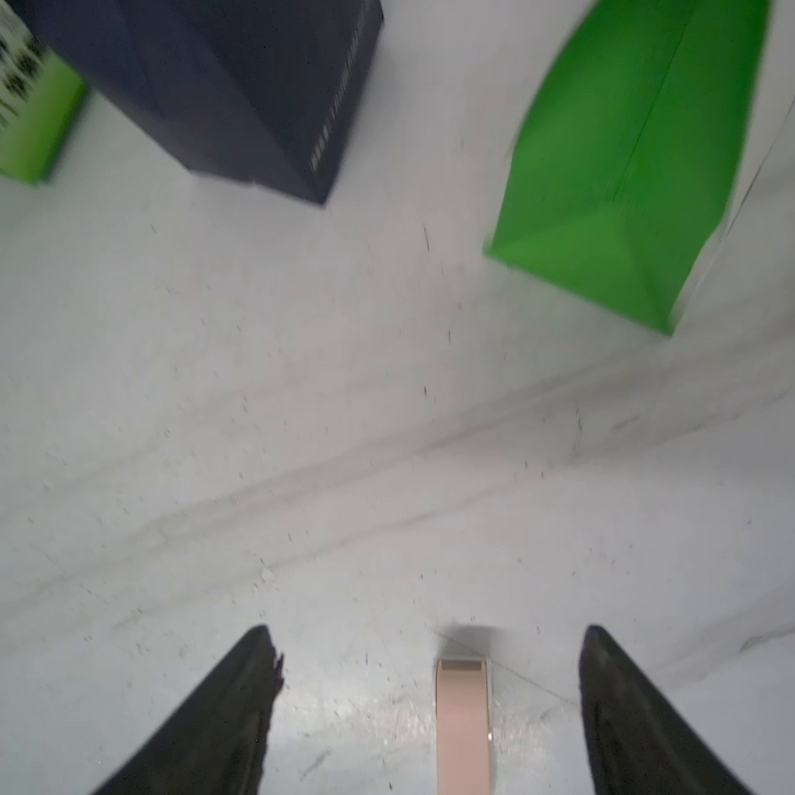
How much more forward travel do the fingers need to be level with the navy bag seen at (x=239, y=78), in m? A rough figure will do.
about 0.16 metres
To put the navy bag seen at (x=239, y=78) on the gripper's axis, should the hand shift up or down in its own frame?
up
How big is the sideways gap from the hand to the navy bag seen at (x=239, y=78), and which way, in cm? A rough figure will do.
left: 8 centimetres
